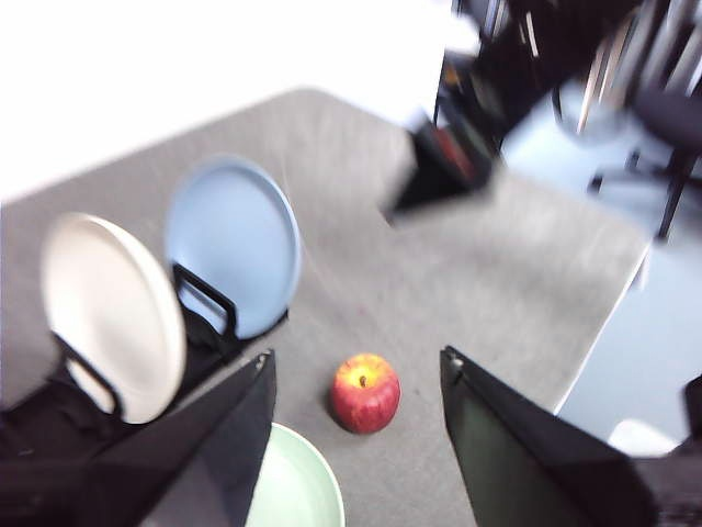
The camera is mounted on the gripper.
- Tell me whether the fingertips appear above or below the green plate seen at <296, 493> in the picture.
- Above
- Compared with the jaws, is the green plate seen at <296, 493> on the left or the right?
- Left
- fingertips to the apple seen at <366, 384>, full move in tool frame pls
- 1 cm to the right / 23 cm down / 32 cm forward
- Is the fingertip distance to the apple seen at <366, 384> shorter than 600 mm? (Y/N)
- Y
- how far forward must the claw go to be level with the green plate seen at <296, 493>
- Approximately 25 cm
